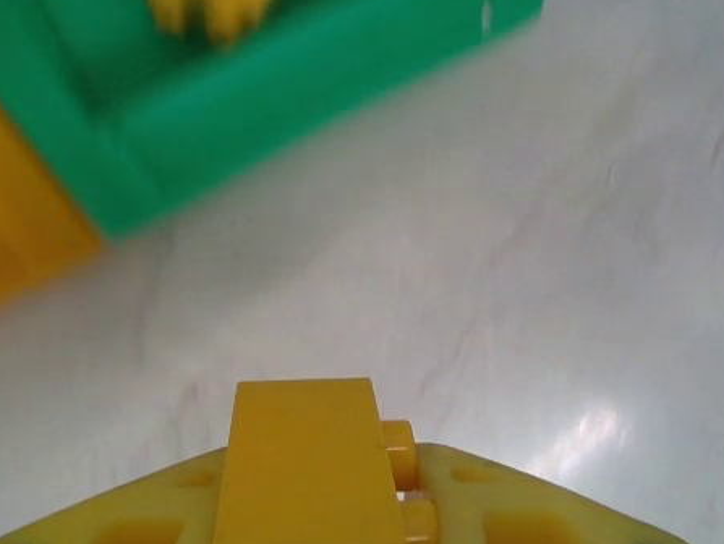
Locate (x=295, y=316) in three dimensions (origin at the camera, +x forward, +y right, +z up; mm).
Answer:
(179, -19, -12)

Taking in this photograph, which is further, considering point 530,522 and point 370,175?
point 370,175

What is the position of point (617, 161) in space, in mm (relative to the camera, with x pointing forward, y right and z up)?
(195, 77, 34)

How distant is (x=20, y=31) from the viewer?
10.0cm

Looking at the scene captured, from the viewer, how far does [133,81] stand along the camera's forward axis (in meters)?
0.167

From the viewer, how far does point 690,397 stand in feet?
0.654

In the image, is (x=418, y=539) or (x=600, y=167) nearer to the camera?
(x=418, y=539)

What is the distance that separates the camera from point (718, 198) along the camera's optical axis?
200 mm

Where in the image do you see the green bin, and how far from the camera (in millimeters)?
(302, 94), 142 millimeters

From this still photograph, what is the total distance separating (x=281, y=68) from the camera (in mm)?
135

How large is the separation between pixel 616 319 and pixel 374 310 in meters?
0.073

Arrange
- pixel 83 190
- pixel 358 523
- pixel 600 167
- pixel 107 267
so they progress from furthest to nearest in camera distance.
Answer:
pixel 600 167 > pixel 107 267 > pixel 83 190 > pixel 358 523

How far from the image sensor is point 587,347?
0.194 m

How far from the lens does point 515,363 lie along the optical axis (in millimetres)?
190

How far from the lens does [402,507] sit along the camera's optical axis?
0.074 m

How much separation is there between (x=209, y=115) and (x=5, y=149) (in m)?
0.041

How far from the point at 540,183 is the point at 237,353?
0.101 metres

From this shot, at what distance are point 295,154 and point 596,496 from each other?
134 mm
